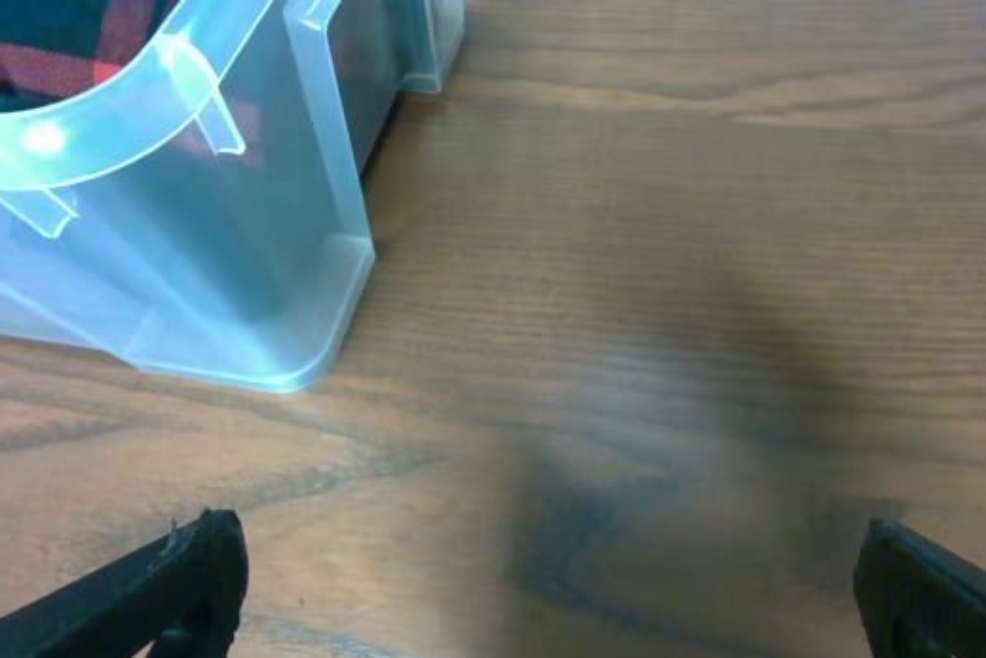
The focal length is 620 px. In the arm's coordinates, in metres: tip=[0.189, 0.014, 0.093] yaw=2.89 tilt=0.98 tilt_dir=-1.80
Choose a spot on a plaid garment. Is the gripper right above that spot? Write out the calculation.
Plaid garment: pixel (35, 48)
Spot straight below the gripper: (561, 639)
Error right in the picture ≈ -0.166 m
Error up in the picture ≈ 0.160 m
Picture right, in the arm's axes = (cos(yaw), sin(yaw)) = (cos(2.89), sin(2.89)) = (-0.969, 0.249)
Picture up, in the arm's axes = (-sin(yaw), cos(yaw)) = (-0.249, -0.969)
Move = error right * picture right + error up * picture up = -0.166 * (-0.969, 0.249) + 0.160 * (-0.249, -0.969) = (0.121, -0.196) m
New position = tip + move = (0.189, 0.014) + (0.121, -0.196) = (0.310, -0.182) m
Distance to move = sqrt(0.121^2 + (-0.196)^2) = 0.230 m
Lined up (within 0.02 m)? 0.230 >= 0.02, so no
